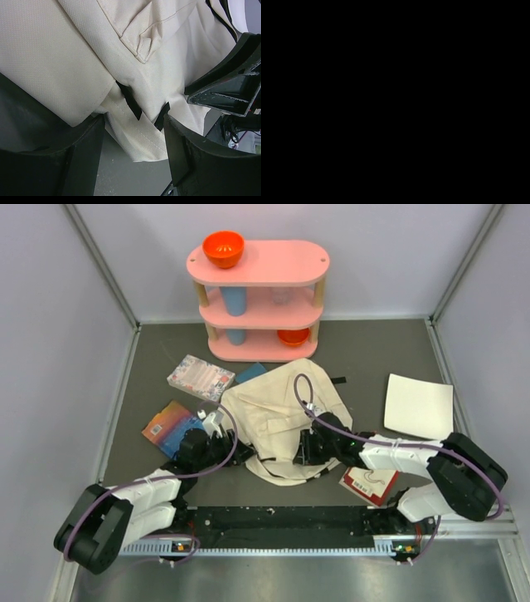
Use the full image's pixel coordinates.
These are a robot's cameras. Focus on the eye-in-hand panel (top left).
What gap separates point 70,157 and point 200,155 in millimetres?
57

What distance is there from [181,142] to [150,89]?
85 mm

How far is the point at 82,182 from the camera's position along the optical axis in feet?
0.285

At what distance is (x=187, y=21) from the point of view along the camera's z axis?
0.818ft

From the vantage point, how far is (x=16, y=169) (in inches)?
1.73

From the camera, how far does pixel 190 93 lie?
0.808 ft

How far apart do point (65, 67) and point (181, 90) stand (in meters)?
0.172

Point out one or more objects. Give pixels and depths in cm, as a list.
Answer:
- bag (81, 61): 12.5 cm

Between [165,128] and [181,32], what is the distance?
0.538 ft

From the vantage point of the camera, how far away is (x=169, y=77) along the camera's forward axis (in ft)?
0.669

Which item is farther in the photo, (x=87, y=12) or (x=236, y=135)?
(x=236, y=135)

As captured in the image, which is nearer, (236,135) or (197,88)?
(197,88)

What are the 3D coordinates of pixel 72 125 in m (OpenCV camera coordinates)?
(-0.048, 0.021, 0.127)

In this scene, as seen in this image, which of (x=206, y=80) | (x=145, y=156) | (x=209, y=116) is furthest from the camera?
(x=209, y=116)

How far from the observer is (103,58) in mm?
134

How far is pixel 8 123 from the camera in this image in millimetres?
109

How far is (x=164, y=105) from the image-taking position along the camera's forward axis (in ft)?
0.641

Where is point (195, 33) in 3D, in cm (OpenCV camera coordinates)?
(10.5, -10.8, 26.4)
